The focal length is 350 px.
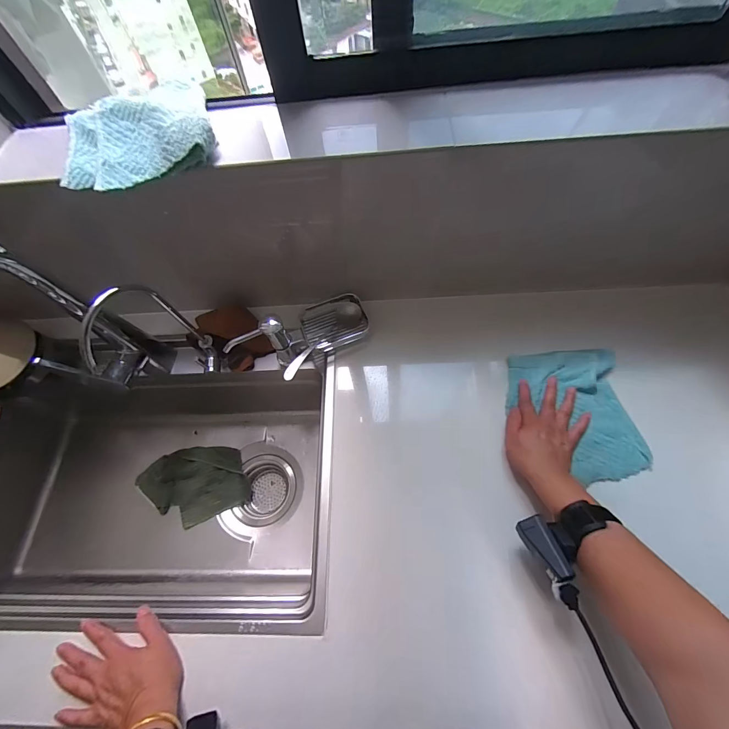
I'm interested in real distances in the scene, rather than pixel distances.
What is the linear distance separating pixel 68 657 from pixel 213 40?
7.049ft

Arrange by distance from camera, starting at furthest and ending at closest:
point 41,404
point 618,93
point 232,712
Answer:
1. point 41,404
2. point 618,93
3. point 232,712

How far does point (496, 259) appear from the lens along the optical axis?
63.6 centimetres

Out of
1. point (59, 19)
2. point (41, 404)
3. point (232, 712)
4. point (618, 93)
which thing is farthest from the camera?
point (59, 19)

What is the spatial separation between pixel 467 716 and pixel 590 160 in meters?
0.767

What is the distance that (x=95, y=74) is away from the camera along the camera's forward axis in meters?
0.965

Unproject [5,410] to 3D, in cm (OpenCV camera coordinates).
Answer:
(-66.5, 8.5, 64.7)

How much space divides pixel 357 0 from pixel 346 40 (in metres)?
0.038

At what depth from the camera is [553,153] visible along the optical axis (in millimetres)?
565

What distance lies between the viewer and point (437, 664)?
1.421 feet

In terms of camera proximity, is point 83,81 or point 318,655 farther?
point 83,81

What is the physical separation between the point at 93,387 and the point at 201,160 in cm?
63.8

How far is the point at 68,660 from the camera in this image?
433mm

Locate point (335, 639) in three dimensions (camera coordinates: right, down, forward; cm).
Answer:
(-3.7, 34.4, 43.7)

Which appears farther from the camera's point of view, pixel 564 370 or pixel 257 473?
pixel 257 473

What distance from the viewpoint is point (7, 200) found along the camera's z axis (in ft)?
1.834

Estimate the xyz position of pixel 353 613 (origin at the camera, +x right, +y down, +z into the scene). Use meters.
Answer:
(-0.014, 0.323, 0.453)

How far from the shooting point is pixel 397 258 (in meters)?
0.674

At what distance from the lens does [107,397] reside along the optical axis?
819 mm

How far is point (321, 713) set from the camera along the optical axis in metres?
0.399

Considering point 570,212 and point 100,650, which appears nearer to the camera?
point 100,650

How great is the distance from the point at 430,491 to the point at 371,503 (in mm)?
89

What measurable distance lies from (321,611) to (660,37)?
85.3 centimetres
